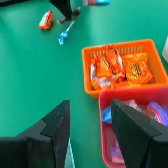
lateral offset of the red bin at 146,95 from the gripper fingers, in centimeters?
11.9 centimeters to the right

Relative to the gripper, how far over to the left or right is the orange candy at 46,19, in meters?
0.101 meters to the left

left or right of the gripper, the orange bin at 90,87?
Right

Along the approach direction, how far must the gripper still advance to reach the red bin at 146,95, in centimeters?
15.8 centimeters

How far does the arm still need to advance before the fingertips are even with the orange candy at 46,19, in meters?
0.410 meters

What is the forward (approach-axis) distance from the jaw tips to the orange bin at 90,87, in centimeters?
19.4 centimeters

